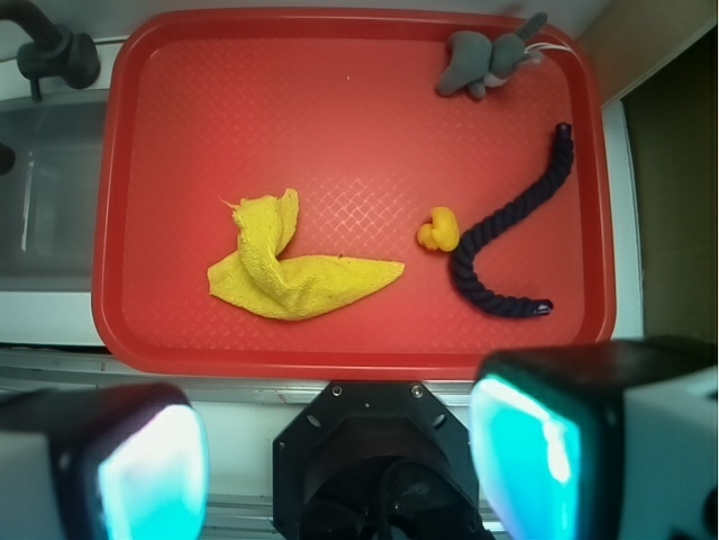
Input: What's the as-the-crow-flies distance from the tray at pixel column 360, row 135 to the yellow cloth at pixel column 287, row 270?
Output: Approx. 12.8 centimeters
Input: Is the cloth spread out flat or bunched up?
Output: The cloth is bunched up and twisted rather than spread out flat.
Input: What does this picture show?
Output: A red tray beside a sink holds a crumpled yellow cloth, a small yellow rubber duck, a dark twisted rope and a grey soft toy, with parts of a gripper in view at the bottom.
